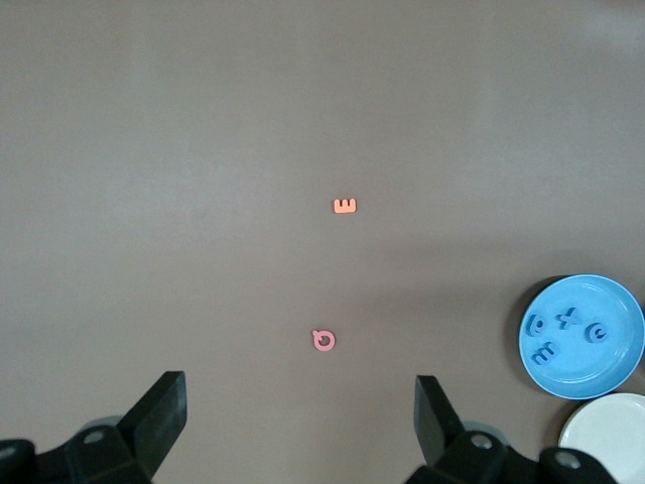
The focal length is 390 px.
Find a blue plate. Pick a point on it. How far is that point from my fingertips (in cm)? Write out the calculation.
Where the fingertips would meet: pixel (301, 394), depth ≈ 16.4 cm
Blue plate: pixel (583, 325), depth ≈ 61.9 cm
Forward = object depth - fingertip depth = 61.9 - 16.4 = 45.5 cm
Right of the fingertips ≈ 42.2 cm
Down from the fingertips ≈ 6.4 cm
Distance = sqrt(forward^2 + right^2 + down^2) = sqrt(45.5^2 + 42.2^2 + 6.4^2) = 62.4 cm
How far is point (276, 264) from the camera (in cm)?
60.9
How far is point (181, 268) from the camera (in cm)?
60.8
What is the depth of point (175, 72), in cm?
58.3
